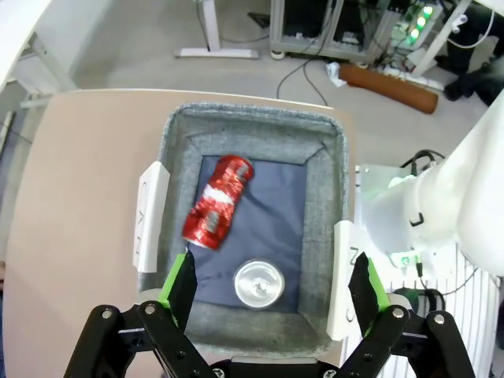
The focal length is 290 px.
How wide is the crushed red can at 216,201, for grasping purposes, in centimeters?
Something like 4.8 centimeters.
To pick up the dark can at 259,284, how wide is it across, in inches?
I'd estimate 2.0 inches.
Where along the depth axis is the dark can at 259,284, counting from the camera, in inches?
About 10.9 inches from the camera.
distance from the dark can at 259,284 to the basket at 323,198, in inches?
I'd say 6.6 inches.
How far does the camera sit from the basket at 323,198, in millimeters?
It's roughly 389 millimeters from the lens.
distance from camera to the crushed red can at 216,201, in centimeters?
About 37.9 centimeters from the camera.
